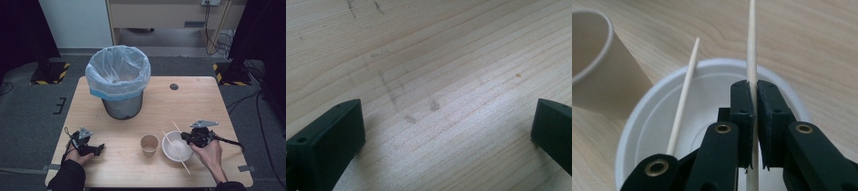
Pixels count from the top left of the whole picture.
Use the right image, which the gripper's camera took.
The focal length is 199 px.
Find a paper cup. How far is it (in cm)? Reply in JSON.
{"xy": [579, 61], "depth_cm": 17.8}
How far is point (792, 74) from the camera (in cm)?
19.9
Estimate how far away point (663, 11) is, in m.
0.264
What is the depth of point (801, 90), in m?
0.190
